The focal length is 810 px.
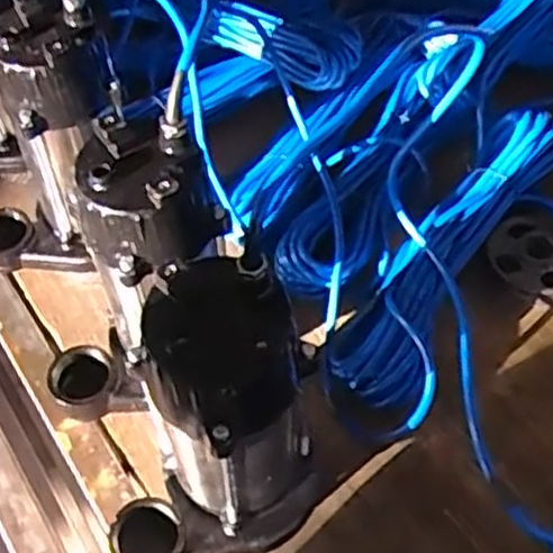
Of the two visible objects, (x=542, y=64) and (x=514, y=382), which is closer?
(x=514, y=382)

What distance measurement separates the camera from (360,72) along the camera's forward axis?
88.4cm

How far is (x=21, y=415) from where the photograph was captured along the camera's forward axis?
4.703 ft

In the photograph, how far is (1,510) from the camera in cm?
65.3

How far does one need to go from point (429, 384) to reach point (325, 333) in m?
0.117

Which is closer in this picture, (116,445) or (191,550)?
(191,550)

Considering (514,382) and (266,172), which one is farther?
(266,172)

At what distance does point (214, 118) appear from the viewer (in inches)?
35.61

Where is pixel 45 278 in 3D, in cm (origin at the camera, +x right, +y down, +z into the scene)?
(-23.0, 0.2, 79.1)

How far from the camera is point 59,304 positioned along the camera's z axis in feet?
2.543

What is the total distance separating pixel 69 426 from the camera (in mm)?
693

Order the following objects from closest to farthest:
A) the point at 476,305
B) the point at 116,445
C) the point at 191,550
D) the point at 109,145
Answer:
1. the point at 109,145
2. the point at 191,550
3. the point at 116,445
4. the point at 476,305

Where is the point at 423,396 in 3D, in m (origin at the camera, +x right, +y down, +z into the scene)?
(0.118, 0.097, 0.665)

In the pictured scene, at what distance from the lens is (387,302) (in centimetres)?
71.8

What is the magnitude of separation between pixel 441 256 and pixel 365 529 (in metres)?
0.253

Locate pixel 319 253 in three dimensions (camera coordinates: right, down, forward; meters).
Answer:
(0.040, -0.022, 0.759)

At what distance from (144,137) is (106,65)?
11.6 centimetres

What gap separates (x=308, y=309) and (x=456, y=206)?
0.171 meters

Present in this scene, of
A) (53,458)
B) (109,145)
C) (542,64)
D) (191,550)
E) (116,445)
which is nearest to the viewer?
(109,145)

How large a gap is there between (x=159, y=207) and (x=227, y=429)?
0.480 ft

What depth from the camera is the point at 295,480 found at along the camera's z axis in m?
0.595

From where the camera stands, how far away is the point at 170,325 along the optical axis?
453 millimetres

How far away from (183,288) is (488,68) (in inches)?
21.49
